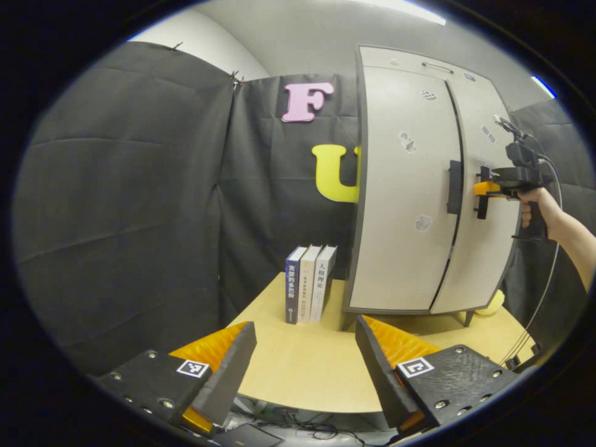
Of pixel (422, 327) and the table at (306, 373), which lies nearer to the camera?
The table at (306, 373).
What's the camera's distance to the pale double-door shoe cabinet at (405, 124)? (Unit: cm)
39.3 centimetres.
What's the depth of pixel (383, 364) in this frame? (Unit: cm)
7.4 centimetres.
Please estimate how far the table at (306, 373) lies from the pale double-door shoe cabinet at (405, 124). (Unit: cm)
77.4 centimetres.
